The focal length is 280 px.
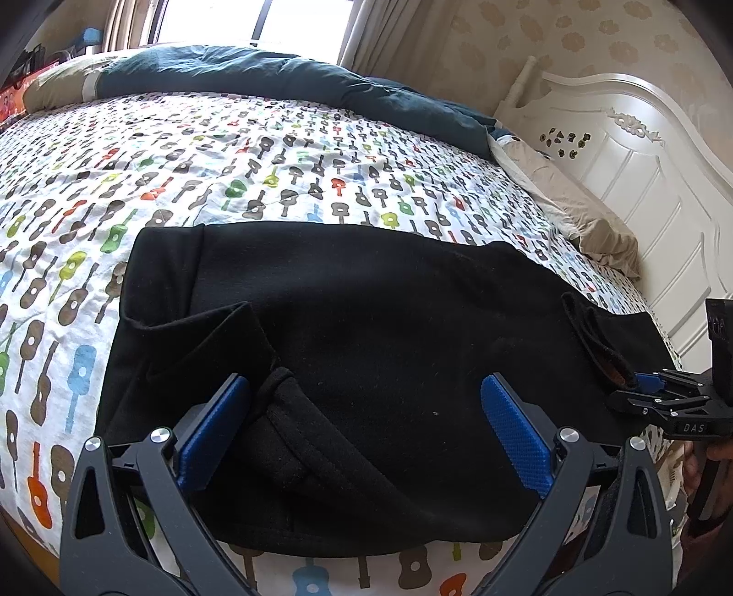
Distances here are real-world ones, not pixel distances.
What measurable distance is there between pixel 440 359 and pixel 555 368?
0.367ft

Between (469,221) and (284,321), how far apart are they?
0.297 meters

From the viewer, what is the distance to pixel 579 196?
0.499 meters

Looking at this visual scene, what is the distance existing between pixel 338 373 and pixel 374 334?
0.096 feet

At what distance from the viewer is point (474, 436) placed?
0.383 feet

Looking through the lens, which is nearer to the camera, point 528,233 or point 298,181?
point 298,181

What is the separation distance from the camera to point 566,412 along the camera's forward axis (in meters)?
0.151

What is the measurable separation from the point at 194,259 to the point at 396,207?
8.63 inches

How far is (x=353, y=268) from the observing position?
0.529 ft

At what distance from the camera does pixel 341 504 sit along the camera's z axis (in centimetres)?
7.7

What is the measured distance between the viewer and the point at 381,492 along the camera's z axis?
8.1 cm

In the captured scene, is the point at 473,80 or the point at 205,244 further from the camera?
the point at 473,80

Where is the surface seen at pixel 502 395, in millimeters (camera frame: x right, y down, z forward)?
(49, 36, 90)

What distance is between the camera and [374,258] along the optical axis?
174 millimetres

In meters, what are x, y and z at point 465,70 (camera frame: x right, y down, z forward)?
(0.557, -1.273, 1.139)

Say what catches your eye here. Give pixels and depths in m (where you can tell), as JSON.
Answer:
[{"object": "white guitar-print cover", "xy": [229, 161], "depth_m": 0.252}, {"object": "white headboard", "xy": [642, 161]}, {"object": "dark teal duvet", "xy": [275, 78], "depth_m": 0.498}]

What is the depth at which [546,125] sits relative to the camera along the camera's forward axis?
0.908m

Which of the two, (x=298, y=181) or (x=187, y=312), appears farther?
(x=298, y=181)
